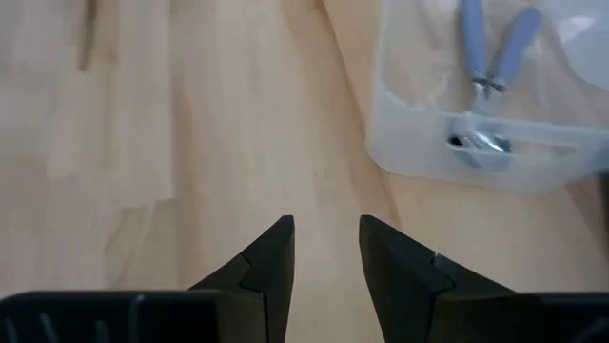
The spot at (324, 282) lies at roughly 0.181 meters from the camera.
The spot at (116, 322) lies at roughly 0.035 meters from the camera.
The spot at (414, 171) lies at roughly 0.203 meters from the camera.
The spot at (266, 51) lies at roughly 0.254 meters from the camera.
